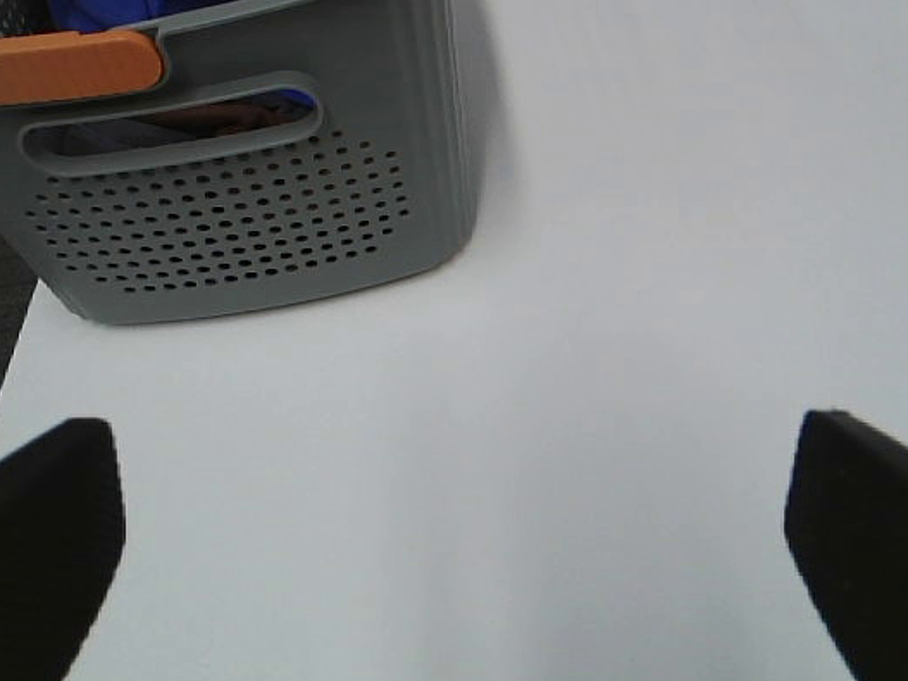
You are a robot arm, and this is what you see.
Q: Which vertical edge of the frame is not the closest one to the grey perforated basket near (x=254, y=204), left or right?
A: Right
Q: To centre the grey perforated basket near (x=254, y=204) by extending the frame, which side should I extend, left or right?
A: Left
Q: Would someone who claims the orange handle lies right of the image centre be mistaken?
A: Yes
